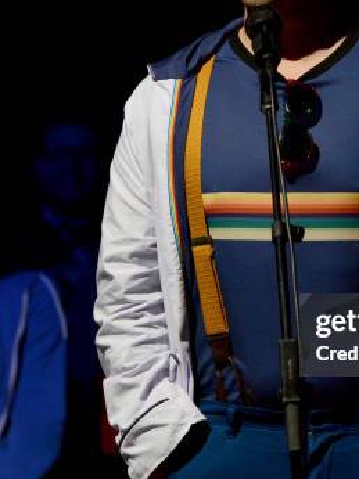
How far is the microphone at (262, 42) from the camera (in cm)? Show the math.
Edges: (262, 6), (262, 70)
Physical size parallel to the image plane ~ 9.6 cm
Apparent size = 70 - 6 = 64 px
Focal length ~ 2670 px
Depth = focal length * physical size / apparent size = 2670 * 9.6 / 64 = 400.5 cm
